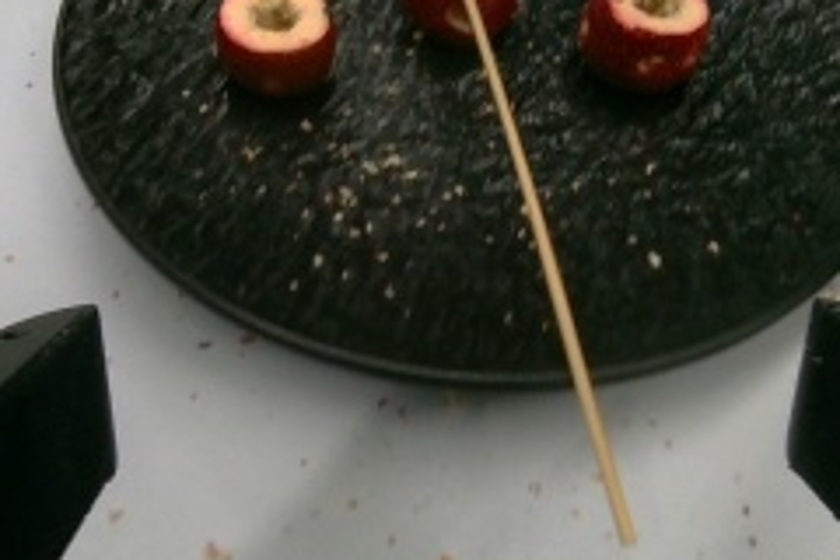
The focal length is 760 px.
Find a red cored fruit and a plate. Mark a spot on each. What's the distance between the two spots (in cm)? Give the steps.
Red cored fruit: at (274, 26), depth ≈ 18.9 cm
Plate: at (323, 208), depth ≈ 17.3 cm
Difference across the image ≈ 4.9 cm
Depth difference = 18.9 − 17.3 = 1.6 cm
Straight-line distance = √(difference across the image² + depth difference²) = √(4.9² + 1.6²) = 5.2 cm
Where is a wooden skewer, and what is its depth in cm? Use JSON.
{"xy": [554, 271], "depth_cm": 16.0}
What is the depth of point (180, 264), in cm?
15.3
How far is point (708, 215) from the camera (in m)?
0.170
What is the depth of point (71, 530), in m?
0.084
